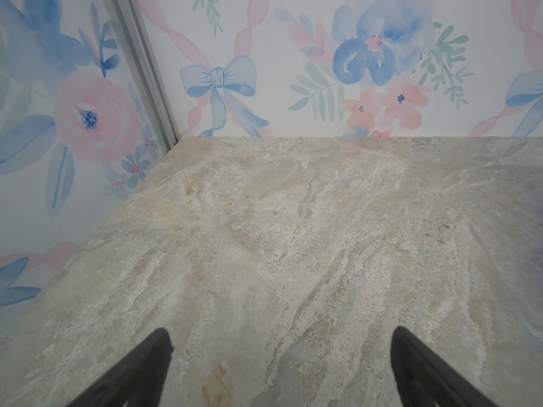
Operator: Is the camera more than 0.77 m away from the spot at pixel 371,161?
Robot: No.
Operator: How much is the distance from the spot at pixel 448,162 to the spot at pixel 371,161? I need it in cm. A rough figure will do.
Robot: I'd say 12 cm.
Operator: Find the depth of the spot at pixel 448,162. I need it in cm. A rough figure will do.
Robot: The spot at pixel 448,162 sits about 34 cm away.
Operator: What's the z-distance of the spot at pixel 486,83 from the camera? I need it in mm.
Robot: It's about 370 mm away.
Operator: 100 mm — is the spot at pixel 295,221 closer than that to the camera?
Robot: No.
